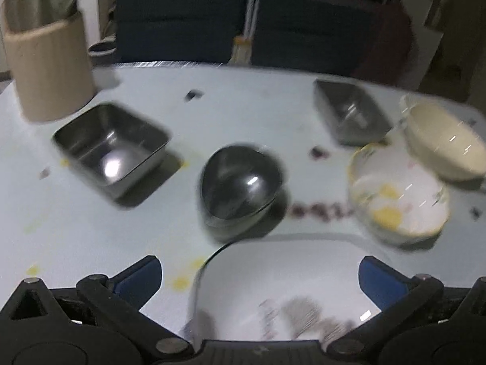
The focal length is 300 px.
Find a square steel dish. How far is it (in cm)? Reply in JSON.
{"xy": [113, 144], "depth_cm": 37.7}
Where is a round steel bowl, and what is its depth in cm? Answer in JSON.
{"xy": [241, 185], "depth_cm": 35.3}
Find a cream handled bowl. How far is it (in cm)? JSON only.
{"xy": [445, 136], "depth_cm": 48.6}
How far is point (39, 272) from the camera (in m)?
0.242
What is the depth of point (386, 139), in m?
0.485
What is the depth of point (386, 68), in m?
1.924
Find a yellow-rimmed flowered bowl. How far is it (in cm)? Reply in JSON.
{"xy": [397, 197], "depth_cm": 38.9}
